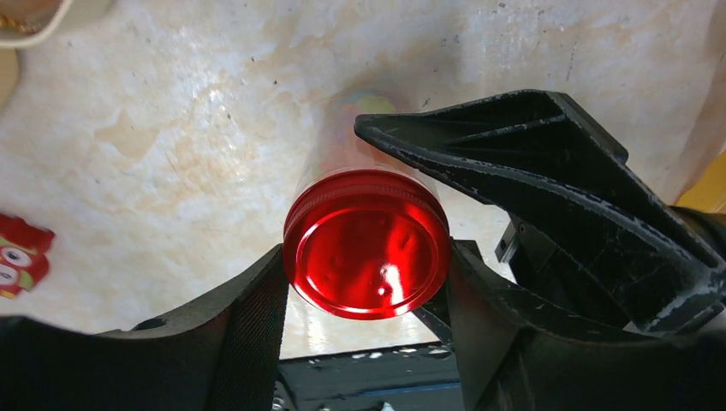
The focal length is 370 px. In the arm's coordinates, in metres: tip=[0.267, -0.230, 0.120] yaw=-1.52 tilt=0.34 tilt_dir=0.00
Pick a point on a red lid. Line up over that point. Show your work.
Red lid: pixel (366, 247)
Going straight down, the gripper lands at: (369, 253)
Error right in the image ≈ -0.001 m
Error up in the image ≈ 0.012 m
Image right, in the arm's axes = (cos(yaw), sin(yaw)) = (cos(-1.52), sin(-1.52)) = (0.051, -0.999)
Image up, in the arm's axes = (-sin(yaw), cos(yaw)) = (0.999, 0.051)
Move = error right × image right + error up × image up = -0.001 × (0.051, -0.999) + 0.012 × (0.999, 0.051) = (0.012, 0.002) m
Goal = tip + move = (0.267, -0.230) + (0.012, 0.002) = (0.279, -0.228) m
Distance to move = √(0.012² + 0.002²) = 0.012 m
Lined up before moving (within 0.02 m)? 0.012 < 0.02, so yes
